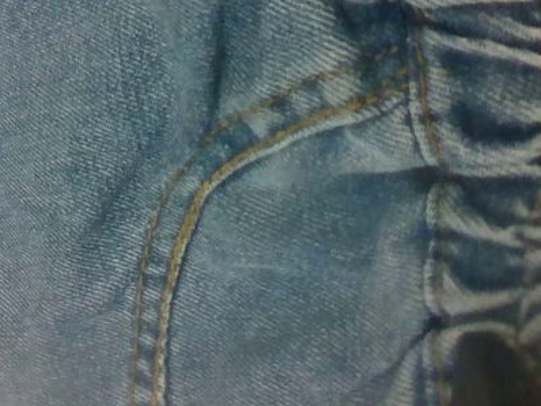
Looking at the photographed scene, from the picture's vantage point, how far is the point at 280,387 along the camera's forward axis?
0.529 ft

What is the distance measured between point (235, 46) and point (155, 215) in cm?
4.2

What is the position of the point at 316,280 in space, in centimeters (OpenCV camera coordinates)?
(0.8, 1.4, 15.6)

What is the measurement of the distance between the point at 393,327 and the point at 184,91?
2.37 inches

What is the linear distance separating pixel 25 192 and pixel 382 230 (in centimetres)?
8.7

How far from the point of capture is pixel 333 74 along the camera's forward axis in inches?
5.58

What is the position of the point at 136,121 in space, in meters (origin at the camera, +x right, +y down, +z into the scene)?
(-0.028, -0.017, 0.170)

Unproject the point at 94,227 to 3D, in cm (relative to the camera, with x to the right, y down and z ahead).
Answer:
(-3.9, 0.5, 18.0)

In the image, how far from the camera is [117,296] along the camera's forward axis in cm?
18.1

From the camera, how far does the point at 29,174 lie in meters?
0.19

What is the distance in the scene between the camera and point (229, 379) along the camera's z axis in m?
0.17

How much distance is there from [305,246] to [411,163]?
2.8cm

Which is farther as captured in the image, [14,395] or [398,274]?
[14,395]

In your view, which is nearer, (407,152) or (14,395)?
(407,152)

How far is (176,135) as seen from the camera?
0.546 feet

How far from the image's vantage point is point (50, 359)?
0.19m

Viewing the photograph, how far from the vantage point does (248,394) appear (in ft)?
0.55

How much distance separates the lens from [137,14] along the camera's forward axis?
0.17 meters

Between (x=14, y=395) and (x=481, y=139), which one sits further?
(x=14, y=395)

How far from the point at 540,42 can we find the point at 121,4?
0.08 metres

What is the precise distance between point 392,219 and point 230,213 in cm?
3.4
